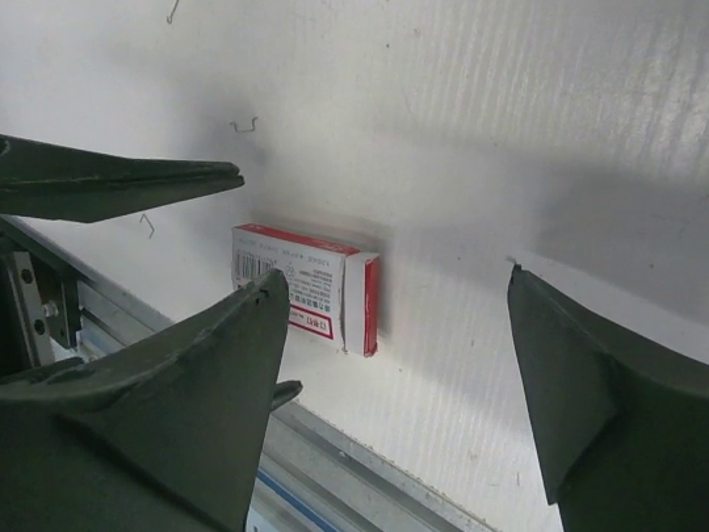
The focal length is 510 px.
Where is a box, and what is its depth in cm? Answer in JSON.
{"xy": [332, 276], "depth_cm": 19.6}
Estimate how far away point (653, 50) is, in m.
0.130
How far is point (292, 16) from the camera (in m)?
0.198
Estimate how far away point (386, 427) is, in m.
0.214
